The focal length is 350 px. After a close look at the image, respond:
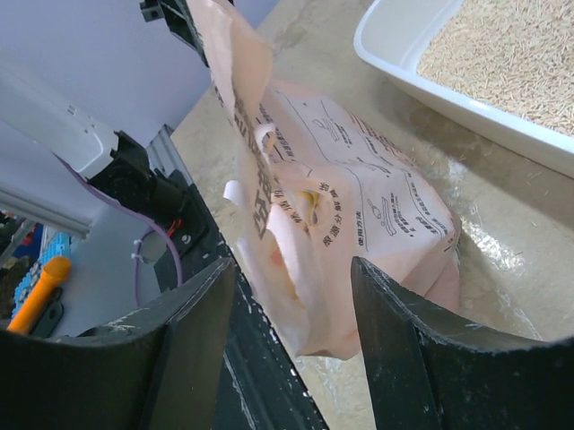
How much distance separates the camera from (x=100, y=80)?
0.68m

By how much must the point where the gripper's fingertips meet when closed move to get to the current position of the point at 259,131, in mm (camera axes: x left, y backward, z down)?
(14, -13, -59)

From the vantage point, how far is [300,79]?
0.53m

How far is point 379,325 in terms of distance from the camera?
97 millimetres

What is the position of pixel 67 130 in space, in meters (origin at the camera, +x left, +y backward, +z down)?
(0.271, -0.418, -0.108)

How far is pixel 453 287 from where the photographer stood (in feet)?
0.83

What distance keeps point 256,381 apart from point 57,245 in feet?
2.31

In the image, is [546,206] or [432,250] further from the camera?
[546,206]

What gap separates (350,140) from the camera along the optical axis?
0.800 ft

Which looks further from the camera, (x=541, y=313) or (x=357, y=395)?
(x=357, y=395)

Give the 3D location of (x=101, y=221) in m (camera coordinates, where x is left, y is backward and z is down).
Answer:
(0.421, -0.767, 0.003)

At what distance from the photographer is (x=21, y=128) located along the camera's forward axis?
39.8 centimetres

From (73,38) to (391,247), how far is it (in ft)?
2.32

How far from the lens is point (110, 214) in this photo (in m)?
0.75

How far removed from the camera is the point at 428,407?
0.215 ft

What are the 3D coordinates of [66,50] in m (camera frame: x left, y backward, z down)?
(0.408, -0.625, -0.305)

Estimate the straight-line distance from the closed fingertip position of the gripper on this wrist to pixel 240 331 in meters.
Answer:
0.27

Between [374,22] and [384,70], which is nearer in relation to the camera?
[384,70]

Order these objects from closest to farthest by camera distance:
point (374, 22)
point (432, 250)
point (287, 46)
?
point (432, 250), point (374, 22), point (287, 46)

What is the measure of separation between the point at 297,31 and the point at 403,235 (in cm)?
53.0

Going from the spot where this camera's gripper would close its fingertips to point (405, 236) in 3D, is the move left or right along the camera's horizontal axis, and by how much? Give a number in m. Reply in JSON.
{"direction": "right", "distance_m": 0.063}

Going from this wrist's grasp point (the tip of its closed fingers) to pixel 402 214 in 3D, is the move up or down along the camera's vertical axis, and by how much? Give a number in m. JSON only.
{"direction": "up", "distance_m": 0.021}

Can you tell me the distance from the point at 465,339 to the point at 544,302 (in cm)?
22.2

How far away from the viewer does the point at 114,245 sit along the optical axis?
675mm

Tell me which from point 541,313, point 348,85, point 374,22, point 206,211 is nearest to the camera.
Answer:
point 541,313

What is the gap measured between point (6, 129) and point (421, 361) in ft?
2.71

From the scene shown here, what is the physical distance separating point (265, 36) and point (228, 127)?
21.1 cm
